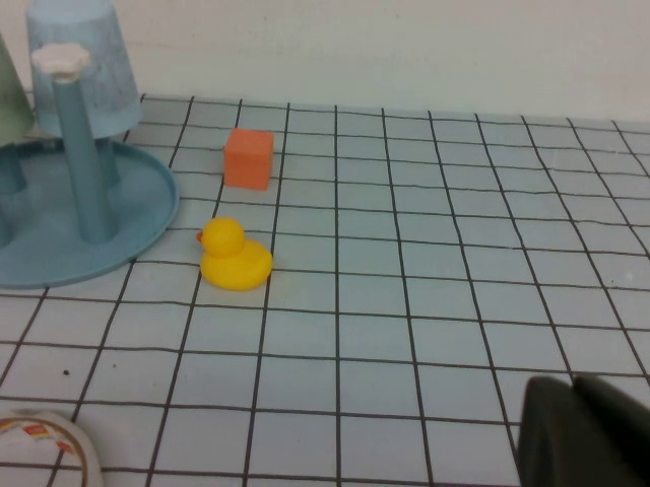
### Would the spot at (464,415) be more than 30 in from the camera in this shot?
no

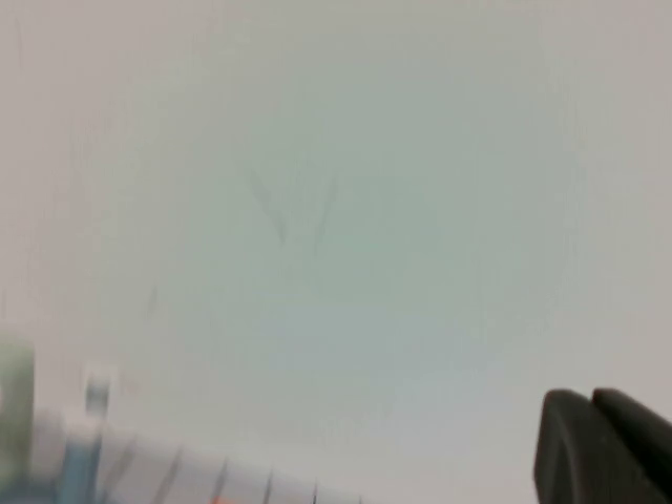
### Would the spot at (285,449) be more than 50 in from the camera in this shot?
no

